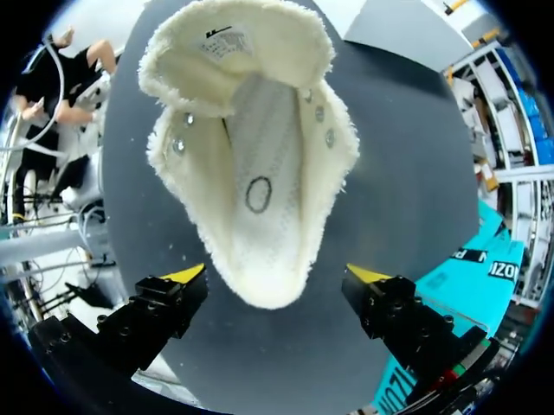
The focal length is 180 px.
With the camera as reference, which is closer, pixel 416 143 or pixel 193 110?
pixel 193 110

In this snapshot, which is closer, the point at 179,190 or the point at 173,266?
the point at 179,190

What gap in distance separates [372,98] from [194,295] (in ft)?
0.887

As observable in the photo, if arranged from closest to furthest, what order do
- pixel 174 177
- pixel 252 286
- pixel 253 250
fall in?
pixel 174 177 → pixel 252 286 → pixel 253 250

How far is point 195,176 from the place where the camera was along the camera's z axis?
9.8 centimetres

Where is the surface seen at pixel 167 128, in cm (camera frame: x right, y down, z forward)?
(-5.0, -3.5, 6.8)

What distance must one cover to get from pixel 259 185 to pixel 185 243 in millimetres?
94

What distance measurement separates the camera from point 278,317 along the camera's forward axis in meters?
0.175

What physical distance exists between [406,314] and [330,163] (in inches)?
3.26

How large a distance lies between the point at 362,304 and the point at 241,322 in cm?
14.6

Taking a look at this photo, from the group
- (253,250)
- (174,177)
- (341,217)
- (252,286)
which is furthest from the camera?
(341,217)

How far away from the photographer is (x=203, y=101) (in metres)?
0.082

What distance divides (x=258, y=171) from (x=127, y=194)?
0.153 meters

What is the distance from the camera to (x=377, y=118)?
18.6 cm

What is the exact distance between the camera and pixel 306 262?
0.126 meters

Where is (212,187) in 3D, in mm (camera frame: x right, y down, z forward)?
(-45, -12, 121)

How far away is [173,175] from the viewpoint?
0.078 m

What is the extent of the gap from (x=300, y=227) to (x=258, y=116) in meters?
0.114

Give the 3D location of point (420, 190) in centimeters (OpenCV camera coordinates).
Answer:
(19.6, -2.0, 19.5)

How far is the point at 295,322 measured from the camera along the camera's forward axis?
0.581 ft

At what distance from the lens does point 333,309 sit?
0.182m

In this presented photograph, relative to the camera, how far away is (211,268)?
0.167 m
